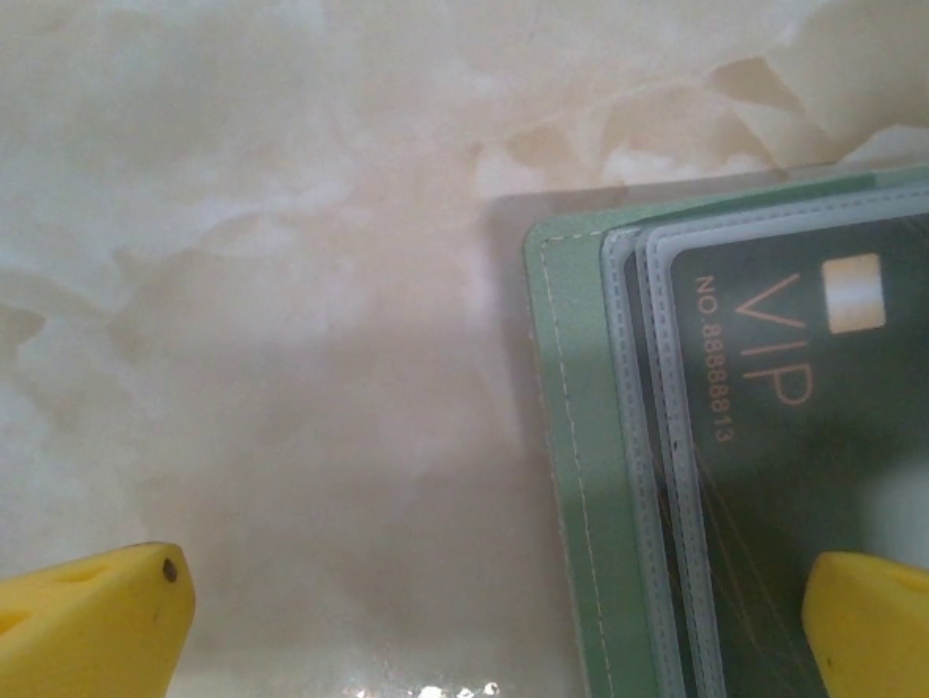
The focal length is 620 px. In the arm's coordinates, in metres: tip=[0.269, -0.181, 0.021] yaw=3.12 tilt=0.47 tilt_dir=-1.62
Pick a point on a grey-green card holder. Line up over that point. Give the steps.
Grey-green card holder: at (570, 441)
Going straight down, the gripper lands at: (497, 557)
Gap right in the picture: about 0.011 m
Gap up in the picture: about 0.021 m
Picture right, in the arm's axes = (cos(yaw), sin(yaw)) = (cos(3.12), sin(3.12)) = (-1.000, 0.022)
Picture up, in the arm's axes = (-sin(yaw), cos(yaw)) = (-0.022, -1.000)
Move = gap right * picture right + gap up * picture up = 0.011 * (-1.000, 0.022) + 0.021 * (-0.022, -1.000) = (-0.011, -0.021) m
Target = tip + move = (0.269, -0.181) + (-0.011, -0.021) = (0.258, -0.202) m
Distance to move = sqrt((-0.011)^2 + (-0.021)^2) = 0.024 m
Already lined up (within 0.02 m)? 0.024 >= 0.02, so no
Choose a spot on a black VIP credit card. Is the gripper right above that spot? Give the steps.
Black VIP credit card: at (851, 441)
Going straight down, the gripper lands at: (497, 557)
Gap right in the picture: about 0.053 m
Gap up in the picture: about 0.021 m
Picture right, in the arm's axes = (cos(yaw), sin(yaw)) = (cos(3.12), sin(3.12)) = (-1.000, 0.022)
Picture up, in the arm's axes = (-sin(yaw), cos(yaw)) = (-0.022, -1.000)
Move = gap right * picture right + gap up * picture up = 0.053 * (-1.000, 0.022) + 0.021 * (-0.022, -1.000) = (-0.053, -0.020) m
Target = tip + move = (0.269, -0.181) + (-0.053, -0.020) = (0.216, -0.201) m
Distance to move = sqrt((-0.053)^2 + (-0.020)^2) = 0.057 m
Lined up (within 0.02 m)? 0.057 >= 0.02, so no
